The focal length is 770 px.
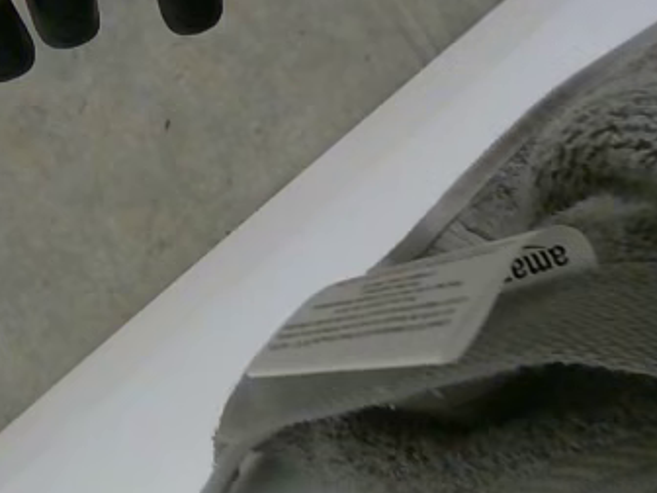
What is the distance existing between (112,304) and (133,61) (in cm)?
19.3

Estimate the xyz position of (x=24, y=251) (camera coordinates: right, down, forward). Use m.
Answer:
(-0.238, 0.004, 0.593)

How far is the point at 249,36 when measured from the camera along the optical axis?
614 mm

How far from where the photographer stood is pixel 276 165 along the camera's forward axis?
2.084 ft

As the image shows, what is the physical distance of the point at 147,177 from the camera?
0.610 metres

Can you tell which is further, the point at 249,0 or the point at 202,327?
the point at 249,0

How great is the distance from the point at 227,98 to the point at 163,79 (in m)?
0.053

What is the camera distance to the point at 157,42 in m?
0.596

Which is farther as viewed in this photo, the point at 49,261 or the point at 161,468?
the point at 49,261

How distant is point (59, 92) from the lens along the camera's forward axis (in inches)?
22.93

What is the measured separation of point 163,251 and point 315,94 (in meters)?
0.179

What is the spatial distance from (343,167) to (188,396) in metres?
0.237

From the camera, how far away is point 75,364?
61.6 cm

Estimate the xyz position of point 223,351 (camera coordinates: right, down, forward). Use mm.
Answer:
(-55, 55, 400)

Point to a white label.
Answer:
(431,306)

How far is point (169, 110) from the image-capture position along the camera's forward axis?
606 millimetres

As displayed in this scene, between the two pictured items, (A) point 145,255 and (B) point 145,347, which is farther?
(A) point 145,255

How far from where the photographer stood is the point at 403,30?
2.123ft
